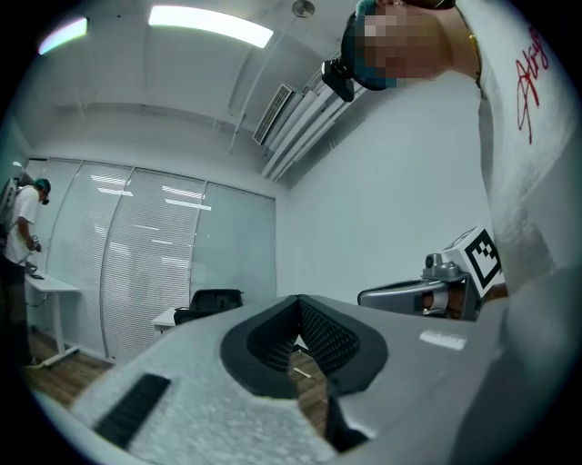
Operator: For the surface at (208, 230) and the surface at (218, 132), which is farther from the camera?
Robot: surface at (218, 132)
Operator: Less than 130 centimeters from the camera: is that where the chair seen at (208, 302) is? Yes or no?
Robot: yes
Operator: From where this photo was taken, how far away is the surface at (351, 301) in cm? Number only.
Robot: 125
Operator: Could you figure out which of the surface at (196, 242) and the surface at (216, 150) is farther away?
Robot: surface at (216, 150)
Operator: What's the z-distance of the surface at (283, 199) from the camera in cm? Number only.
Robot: 252
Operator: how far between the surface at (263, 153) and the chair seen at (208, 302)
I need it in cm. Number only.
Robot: 271
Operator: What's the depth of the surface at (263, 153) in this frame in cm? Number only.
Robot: 252
